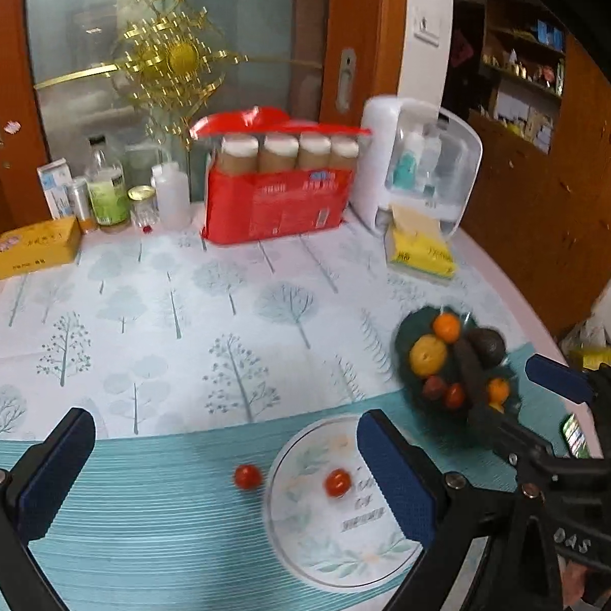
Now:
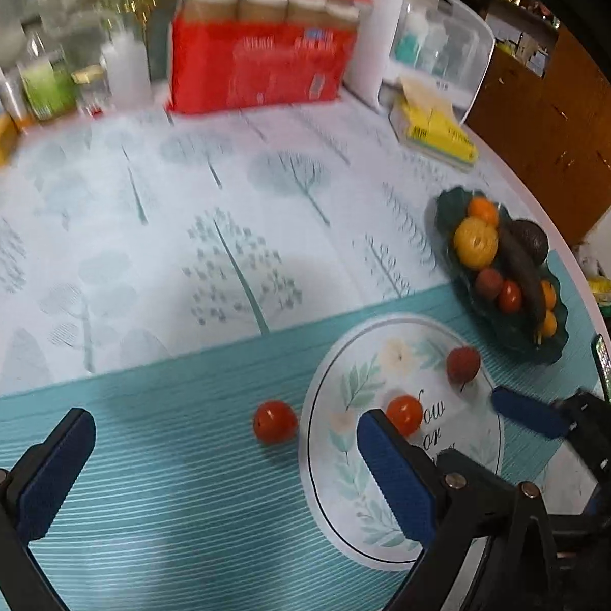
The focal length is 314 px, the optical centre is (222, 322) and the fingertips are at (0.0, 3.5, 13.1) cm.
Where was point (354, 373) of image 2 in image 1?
[308, 452]
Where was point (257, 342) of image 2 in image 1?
[245, 427]
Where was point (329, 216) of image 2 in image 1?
[311, 340]
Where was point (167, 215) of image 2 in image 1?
[195, 333]
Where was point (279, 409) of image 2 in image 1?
[252, 470]
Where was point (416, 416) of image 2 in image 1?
[347, 484]
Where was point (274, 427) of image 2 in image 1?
[247, 480]
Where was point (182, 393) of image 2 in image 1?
[193, 454]
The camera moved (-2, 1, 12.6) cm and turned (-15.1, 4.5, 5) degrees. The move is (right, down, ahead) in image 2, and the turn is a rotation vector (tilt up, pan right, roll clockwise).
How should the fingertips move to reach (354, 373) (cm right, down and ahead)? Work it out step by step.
Same point in image 1: (308, 452)
Lens distortion: large, but it has little effect on this depth
With the camera's turn undone = (308, 452) rotated by (15.1, -4.5, -5) degrees = (284, 355)
Disparity in x = 284 - 354 = -70 px
Pixels from centre = 284 - 222 = 62 px
Depth = (focal length · move right - pixels from centre · move ahead) / disparity = (314 · (-2) - 62 · 12.6) / (-70) = (-628 - 781.2) / (-70) = -1409.2 / (-70) = 20.1 cm
Right of the camera ≈ 9.1 cm
Down from the camera ≈ 3.5 cm
Offset = (right, down, depth) - fingertips = (9.1, 3.5, 20.1) - (0.0, 3.5, 13.1) = (9.1, 0.0, 7.0) cm
Between the fingers? no
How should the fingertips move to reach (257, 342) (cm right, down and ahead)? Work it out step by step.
Same point in image 1: (245, 427)
Lens distortion: small
With the camera's turn undone = (245, 427) rotated by (15.1, -4.5, -5) degrees = (225, 339)
Disparity in x = 225 - 257 = -32 px
Pixels from centre = 225 - 222 = 3 px
Depth = (focal length · move right - pixels from centre · move ahead) / disparity = (314 · (-2) - 3 · 12.6) / (-32) = (-628 - 37.8) / (-32) = -665.8 / (-32) = 20.8 cm
Right of the camera = (x - centre x) · depth / focal length = (257 - 222) · 20.8 / 314 = 2.3 cm
Down from the camera = (y - centre y) · depth / focal length = (342 - 322) · 20.8 / 314 = 1.3 cm
Offset = (right, down, depth) - fingertips = (2.3, 1.3, 20.8) - (0.0, 3.5, 13.1) = (2.3, -2.2, 7.7) cm
Between the fingers? no
